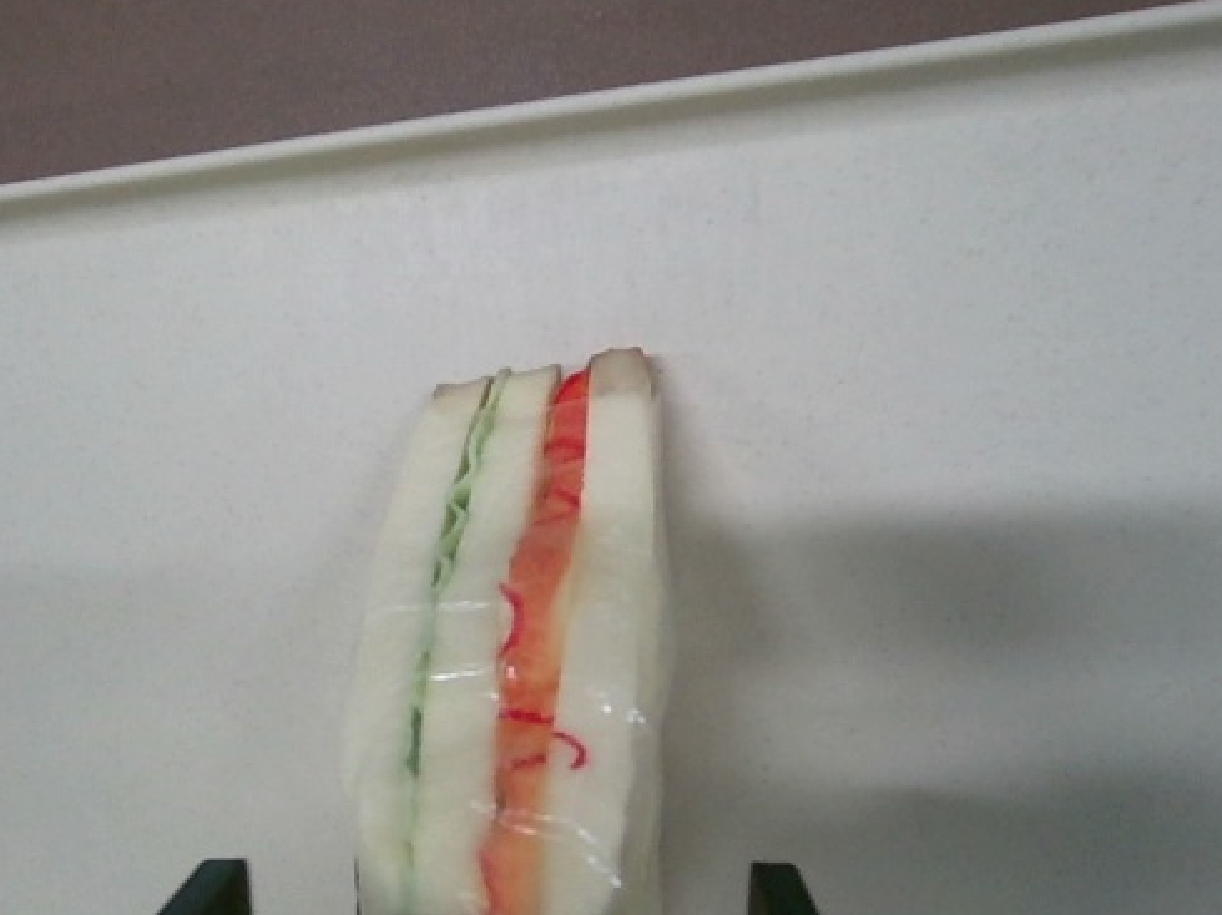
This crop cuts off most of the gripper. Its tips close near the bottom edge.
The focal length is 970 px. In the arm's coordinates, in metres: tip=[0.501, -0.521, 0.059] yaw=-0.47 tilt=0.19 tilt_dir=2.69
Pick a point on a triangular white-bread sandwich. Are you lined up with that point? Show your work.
Triangular white-bread sandwich: pixel (440, 612)
Spot straight below the gripper: (506, 886)
Offset right in the image ≈ -0.012 m
Offset up in the image ≈ 0.046 m
Image right, in the arm's axes = (cos(yaw), sin(yaw)) = (cos(-0.47), sin(-0.47)) = (0.892, -0.453)
Image up, in the arm's axes = (-sin(yaw), cos(yaw)) = (0.453, 0.892)
Move = offset right × image right + offset up × image up = -0.012 × (0.892, -0.453) + 0.046 × (0.453, 0.892) = (0.010, 0.046) m
Target = tip + move = (0.501, -0.521) + (0.010, 0.046) = (0.511, -0.475) m
Distance to move = √(0.010² + 0.046²) = 0.047 m
Lined up (within 0.02 m)? 0.047 ≥ 0.02, so no
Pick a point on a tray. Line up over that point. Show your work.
Tray: pixel (1001, 312)
Spot straight below the gripper: (506, 886)
Offset right in the image ≈ 0.085 m
Offset up in the image ≈ 0.097 m
Image right, in the arm's axes = (cos(yaw), sin(yaw)) = (cos(-0.47), sin(-0.47)) = (0.892, -0.453)
Image up, in the arm's axes = (-sin(yaw), cos(yaw)) = (0.453, 0.892)
Move = offset right × image right + offset up × image up = 0.085 × (0.892, -0.453) + 0.097 × (0.453, 0.892) = (0.120, 0.048) m
Target = tip + move = (0.501, -0.521) + (0.120, 0.048) = (0.621, -0.473) m
Distance to move = √(0.120² + 0.048²) = 0.129 m
Lined up before moving (within 0.02 m)? 0.129 ≥ 0.02, so no
